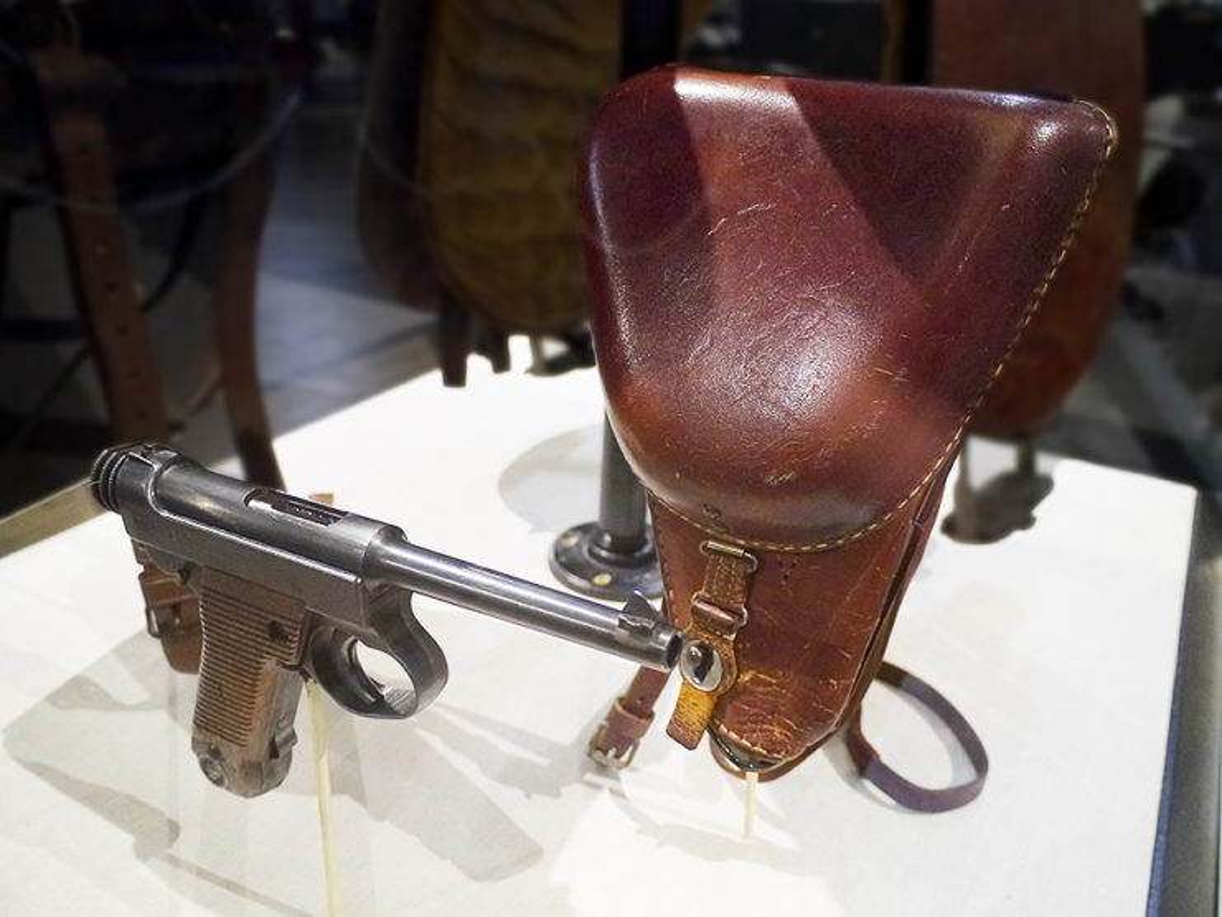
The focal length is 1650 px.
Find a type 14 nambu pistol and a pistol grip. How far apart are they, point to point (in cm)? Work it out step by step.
Type 14 nambu pistol: pixel (319, 604), depth ≈ 58.2 cm
Pistol grip: pixel (248, 683), depth ≈ 60.9 cm
Gap across the image ≈ 4.4 cm
Depth gap = 60.9 - 58.2 = 2.7 cm
Straight-line distance = √(gap across the image² + depth gap²) = √(4.4² + 2.7²) = 5.2 cm
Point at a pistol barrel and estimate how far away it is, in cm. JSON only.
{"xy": [526, 602], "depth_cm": 56.0}
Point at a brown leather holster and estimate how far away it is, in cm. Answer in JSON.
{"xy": [808, 357], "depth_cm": 61.1}
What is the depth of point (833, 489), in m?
0.594
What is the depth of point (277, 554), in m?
0.583
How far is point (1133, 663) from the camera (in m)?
0.789
